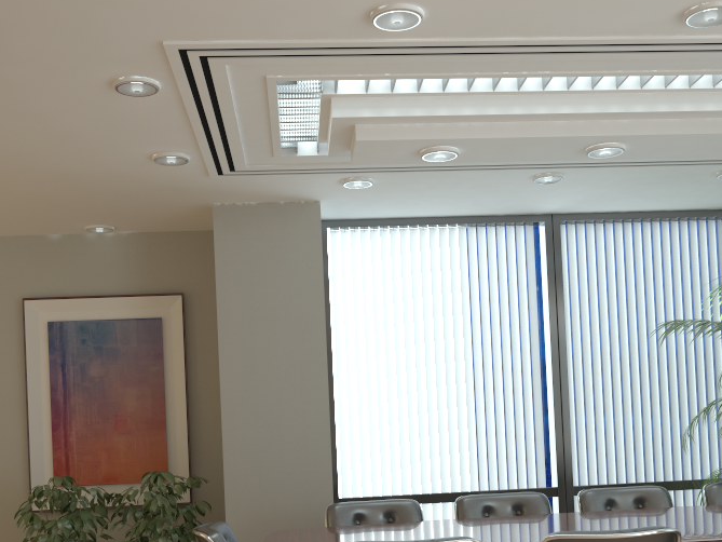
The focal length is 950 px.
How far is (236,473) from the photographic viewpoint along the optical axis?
270 inches

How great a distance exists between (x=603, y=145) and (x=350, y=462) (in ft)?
11.6

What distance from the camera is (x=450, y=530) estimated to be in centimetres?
516

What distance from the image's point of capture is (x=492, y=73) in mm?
4784

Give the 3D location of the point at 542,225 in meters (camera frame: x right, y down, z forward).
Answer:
(1.52, -0.38, 8.06)

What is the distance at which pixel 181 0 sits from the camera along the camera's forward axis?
3899 mm

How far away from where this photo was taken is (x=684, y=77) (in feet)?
16.8

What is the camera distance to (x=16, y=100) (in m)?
4.91

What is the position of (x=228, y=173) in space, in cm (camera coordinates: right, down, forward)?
(-86, -62, 631)

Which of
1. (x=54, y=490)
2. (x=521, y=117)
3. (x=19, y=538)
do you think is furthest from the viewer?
(x=19, y=538)

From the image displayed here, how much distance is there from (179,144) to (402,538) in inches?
103

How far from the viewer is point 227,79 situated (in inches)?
185

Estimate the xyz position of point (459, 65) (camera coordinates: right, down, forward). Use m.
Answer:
(0.47, -0.96, 4.68)

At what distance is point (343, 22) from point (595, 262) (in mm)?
4533

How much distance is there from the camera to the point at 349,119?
507cm

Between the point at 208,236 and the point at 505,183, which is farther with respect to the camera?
the point at 208,236

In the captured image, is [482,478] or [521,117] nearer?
[521,117]

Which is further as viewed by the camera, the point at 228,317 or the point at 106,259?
the point at 106,259

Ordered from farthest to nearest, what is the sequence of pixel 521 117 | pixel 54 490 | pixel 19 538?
pixel 19 538, pixel 54 490, pixel 521 117

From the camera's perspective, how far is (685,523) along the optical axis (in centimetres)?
499

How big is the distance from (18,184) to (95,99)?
1760 millimetres

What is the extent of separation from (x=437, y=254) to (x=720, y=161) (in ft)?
7.84

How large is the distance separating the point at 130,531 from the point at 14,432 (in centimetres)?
137
